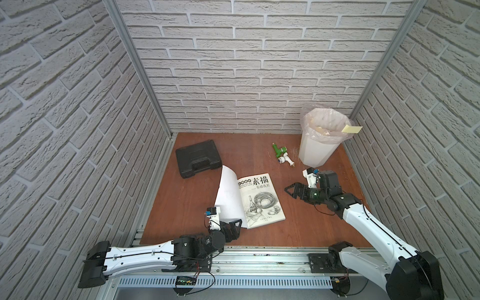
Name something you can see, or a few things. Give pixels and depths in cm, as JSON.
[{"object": "white plastic tap", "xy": [285, 157], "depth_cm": 108.3}, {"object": "green plastic tap", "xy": [280, 152], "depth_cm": 111.7}, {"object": "white trash bin", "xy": [321, 137], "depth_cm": 84.3}, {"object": "black plastic tool case", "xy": [192, 160], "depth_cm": 102.1}, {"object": "yellow note on bin", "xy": [348, 129], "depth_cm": 87.8}]
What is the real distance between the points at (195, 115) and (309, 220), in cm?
89.2
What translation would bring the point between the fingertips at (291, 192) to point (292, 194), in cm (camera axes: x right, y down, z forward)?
-1.7, -1.4, -9.1
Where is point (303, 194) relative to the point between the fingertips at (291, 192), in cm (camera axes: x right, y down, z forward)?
2.1, -1.5, -10.7
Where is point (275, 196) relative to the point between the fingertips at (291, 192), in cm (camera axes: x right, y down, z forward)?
-6.0, 4.1, 9.9
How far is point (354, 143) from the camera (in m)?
1.128
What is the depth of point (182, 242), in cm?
60.1
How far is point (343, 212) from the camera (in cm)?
57.3
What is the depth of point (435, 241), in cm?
64.7
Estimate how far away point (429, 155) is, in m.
0.664
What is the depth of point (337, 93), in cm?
103.1
